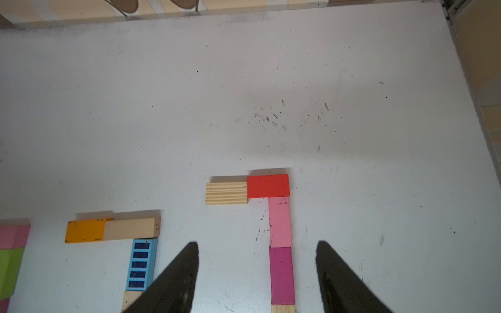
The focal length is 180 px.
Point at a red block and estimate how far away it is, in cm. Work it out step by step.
Location: (268, 186)
Opposite edges: (247, 187), (288, 185)
Size in pixels = √((288 − 247)² + (187 − 185)²) = 41 px
Physical size ≈ 6.1 cm
Depth = focal length × physical size / size in pixels = 180 × 6.1 / 41 = 26.8 cm
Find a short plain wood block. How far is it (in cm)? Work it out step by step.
Location: (136, 228)
Opposite edges: (103, 231), (160, 226)
Size in pixels = √((160 − 103)² + (231 − 226)²) = 57 px
Physical size ≈ 8.2 cm
Depth = focal length × physical size / size in pixels = 180 × 8.2 / 57 = 25.9 cm
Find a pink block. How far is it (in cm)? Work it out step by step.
Location: (280, 235)
Opposite edges: (269, 222), (290, 221)
Size in pixels = √((290 − 269)² + (222 − 221)²) = 21 px
Physical size ≈ 2.9 cm
Depth = focal length × physical size / size in pixels = 180 × 2.9 / 21 = 24.9 cm
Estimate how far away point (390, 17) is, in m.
0.351
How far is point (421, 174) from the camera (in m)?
0.269
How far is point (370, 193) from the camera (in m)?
0.265
